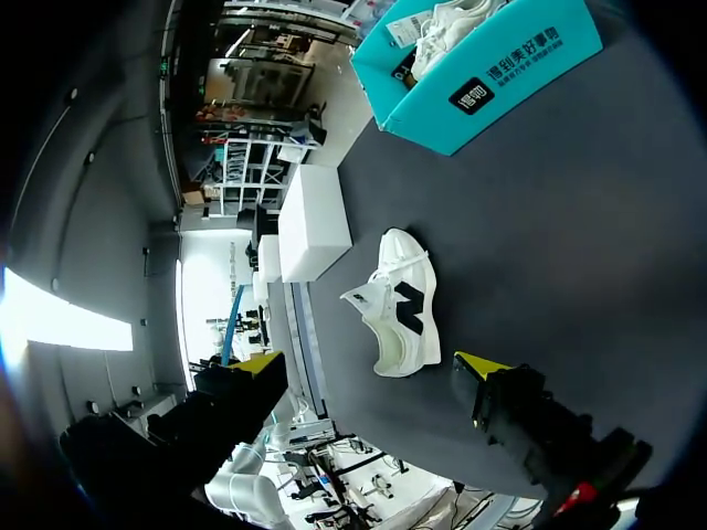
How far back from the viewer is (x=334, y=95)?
2.651m

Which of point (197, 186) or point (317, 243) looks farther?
point (197, 186)

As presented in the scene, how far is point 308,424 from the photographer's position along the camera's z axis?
1924 mm

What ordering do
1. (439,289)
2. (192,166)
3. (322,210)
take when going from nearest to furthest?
(439,289) → (322,210) → (192,166)

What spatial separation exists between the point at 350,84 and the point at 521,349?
325.1 cm

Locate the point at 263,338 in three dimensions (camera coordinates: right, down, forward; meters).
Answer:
(-1.880, 1.178, 3.674)

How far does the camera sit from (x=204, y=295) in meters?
3.841

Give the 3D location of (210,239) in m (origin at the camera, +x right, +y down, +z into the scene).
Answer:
(-3.422, -0.702, 4.096)

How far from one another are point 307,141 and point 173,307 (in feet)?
13.072

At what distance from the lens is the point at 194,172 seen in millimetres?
2537

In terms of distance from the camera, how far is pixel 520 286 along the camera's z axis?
0.283 m

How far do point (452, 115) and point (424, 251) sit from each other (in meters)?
0.259

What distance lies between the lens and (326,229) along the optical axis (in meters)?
0.655

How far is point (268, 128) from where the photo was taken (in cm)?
268.6

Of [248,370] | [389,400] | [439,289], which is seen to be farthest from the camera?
[389,400]

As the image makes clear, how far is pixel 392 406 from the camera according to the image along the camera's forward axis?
0.551 meters

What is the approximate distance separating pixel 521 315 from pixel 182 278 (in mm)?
5344

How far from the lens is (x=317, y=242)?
62.7 centimetres

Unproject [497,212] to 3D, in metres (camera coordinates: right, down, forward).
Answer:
(0.194, -0.090, 0.307)

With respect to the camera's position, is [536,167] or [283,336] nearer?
[536,167]

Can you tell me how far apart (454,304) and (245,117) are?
350.1cm

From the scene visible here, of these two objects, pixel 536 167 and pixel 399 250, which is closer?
pixel 536 167

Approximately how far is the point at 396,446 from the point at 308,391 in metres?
0.907
